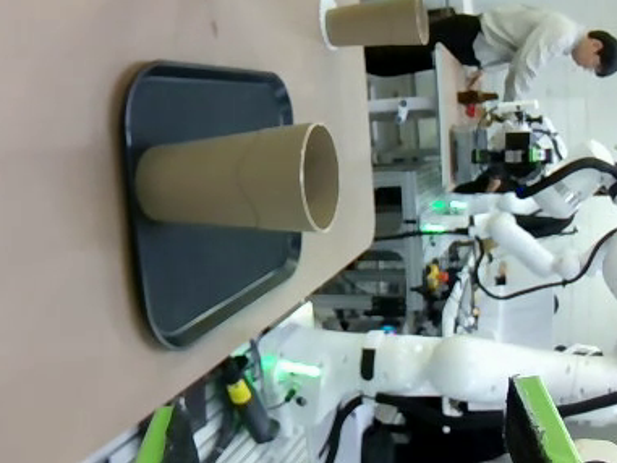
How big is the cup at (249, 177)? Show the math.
Actual size: about 17.1 cm
Edge pixels: (135, 177), (337, 177)
Apparent size = 337 - 135 = 202 px
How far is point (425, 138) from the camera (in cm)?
323.4
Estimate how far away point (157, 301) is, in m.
0.510
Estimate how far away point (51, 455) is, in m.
0.380
